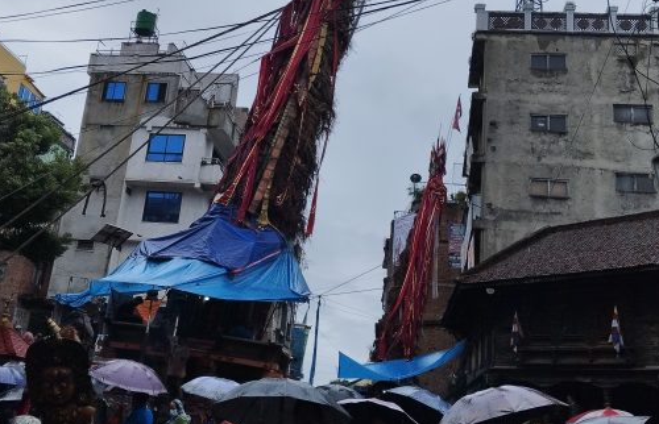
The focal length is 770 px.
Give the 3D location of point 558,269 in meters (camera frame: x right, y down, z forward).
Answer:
(7.02, 1.75, 24.06)

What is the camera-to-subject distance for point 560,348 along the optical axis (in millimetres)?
23833

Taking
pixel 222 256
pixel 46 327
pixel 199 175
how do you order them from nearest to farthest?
1. pixel 46 327
2. pixel 222 256
3. pixel 199 175

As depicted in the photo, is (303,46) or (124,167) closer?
(303,46)

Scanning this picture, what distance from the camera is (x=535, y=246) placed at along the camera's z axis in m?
26.6

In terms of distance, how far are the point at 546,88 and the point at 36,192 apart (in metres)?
22.1

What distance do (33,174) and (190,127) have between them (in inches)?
567

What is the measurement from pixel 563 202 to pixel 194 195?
18824mm

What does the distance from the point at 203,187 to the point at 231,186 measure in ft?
63.2

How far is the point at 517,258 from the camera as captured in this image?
2636 centimetres

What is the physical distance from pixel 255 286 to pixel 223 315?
10.3 ft

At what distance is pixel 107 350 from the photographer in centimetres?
2138

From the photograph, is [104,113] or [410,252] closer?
[410,252]

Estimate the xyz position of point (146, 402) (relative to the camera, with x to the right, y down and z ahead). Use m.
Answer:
(-2.97, 3.09, 12.61)

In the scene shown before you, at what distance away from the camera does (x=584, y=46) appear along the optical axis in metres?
34.9

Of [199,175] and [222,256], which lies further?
[199,175]

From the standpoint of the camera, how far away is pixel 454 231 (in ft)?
141

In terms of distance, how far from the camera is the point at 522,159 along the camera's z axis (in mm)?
33803

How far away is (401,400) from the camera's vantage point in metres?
14.8

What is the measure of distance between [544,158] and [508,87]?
11.8ft

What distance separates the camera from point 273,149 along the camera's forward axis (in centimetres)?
2215

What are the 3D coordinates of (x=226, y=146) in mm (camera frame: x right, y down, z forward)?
(-5881, -3707, 43564)

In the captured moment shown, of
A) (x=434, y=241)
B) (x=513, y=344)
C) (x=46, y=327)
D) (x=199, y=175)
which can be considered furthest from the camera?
(x=199, y=175)
